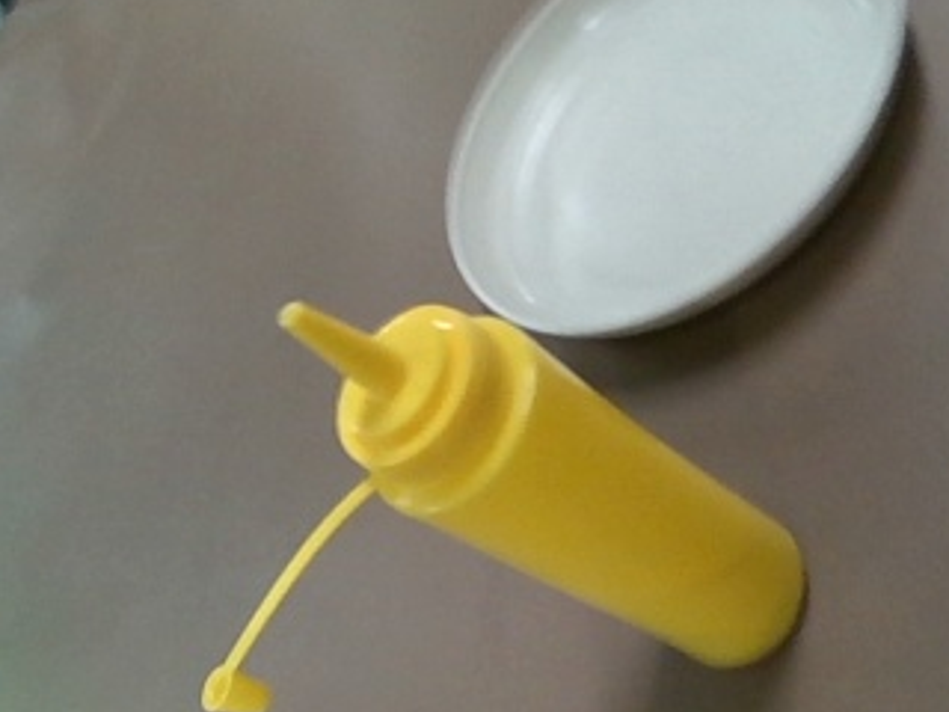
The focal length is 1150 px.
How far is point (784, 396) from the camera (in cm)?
36.6
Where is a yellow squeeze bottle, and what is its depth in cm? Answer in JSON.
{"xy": [478, 437], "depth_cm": 23.0}
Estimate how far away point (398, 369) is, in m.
0.230
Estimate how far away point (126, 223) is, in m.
0.717
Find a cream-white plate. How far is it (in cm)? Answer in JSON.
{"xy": [671, 120], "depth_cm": 44.7}
